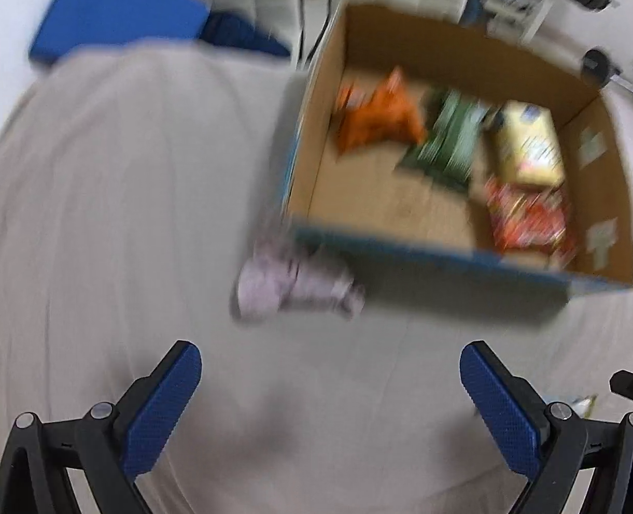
Judging from the image, how far is the blue mat near (120,23) from the crumpled pale lilac cloth near (296,284)? around 0.708 m
Next, the distance between the orange packet near (379,116) and the red packet near (529,219). around 0.189 m
how far between the point at (421,513) and the yellow pack near (529,147) around 0.414 m
